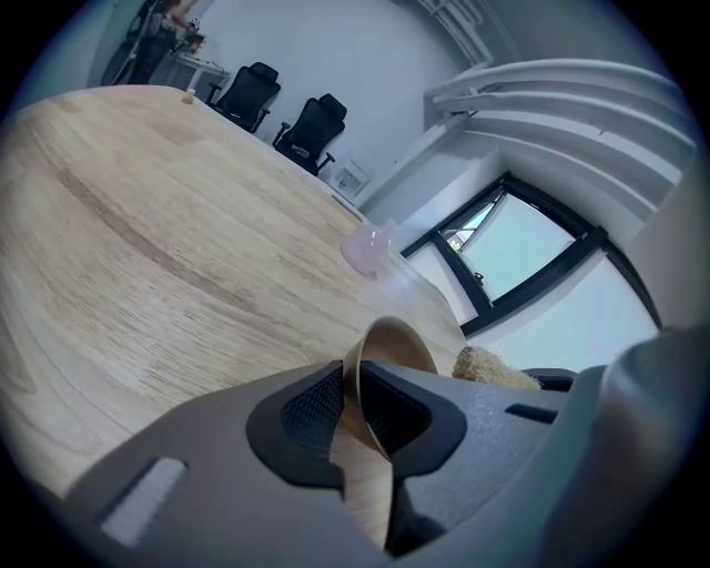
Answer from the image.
Q: Please tell me the depth of the surface at (453, 290) as seen from the camera.
A: 1106 millimeters
Q: Please tell me the depth of the surface at (485, 169) as seen from the camera.
A: 1011 millimeters
Q: Please tell me the depth of the surface at (246, 195) as seen from the camera.
A: 181 millimeters
Q: Please tell me the depth of the surface at (326, 133) as seen from the camera.
A: 1502 millimeters
Q: Please tell me the depth of the surface at (416, 151) as seen from the camera.
A: 1467 millimeters
Q: Please tell me the depth of the surface at (404, 193) as seen from the camera.
A: 1597 millimeters
